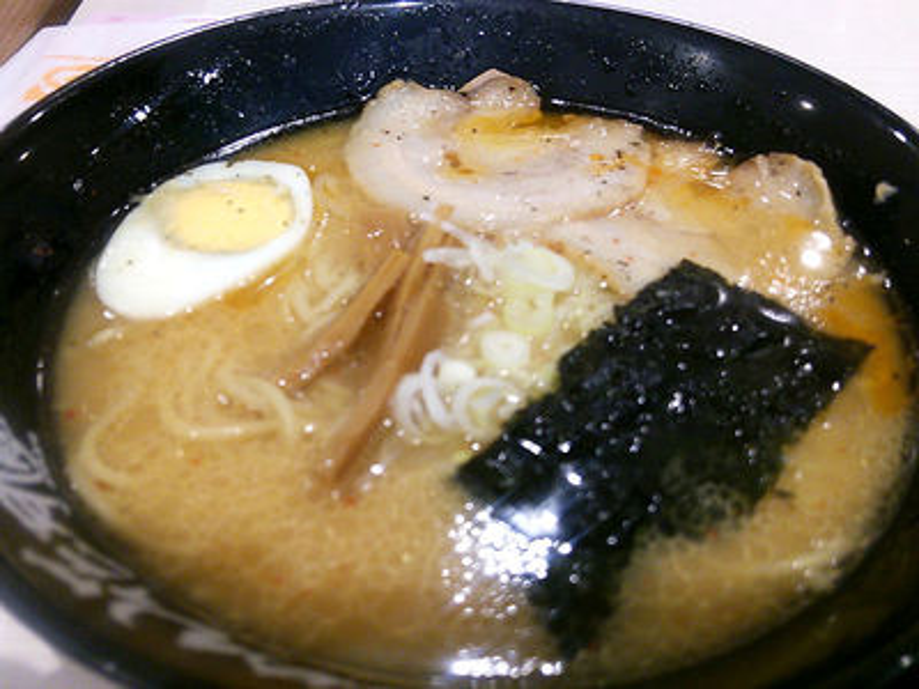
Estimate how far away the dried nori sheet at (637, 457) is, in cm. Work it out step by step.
Endpoints: (545, 627), (864, 342)
True size ≈ 8.1 cm
Apparent size = √((864 - 545)² + (627 - 342)²) = 428 px
Focal length ≈ 800 px
Depth = focal length · true size / apparent size = 800 · 8.1 / 428 = 15.1 cm
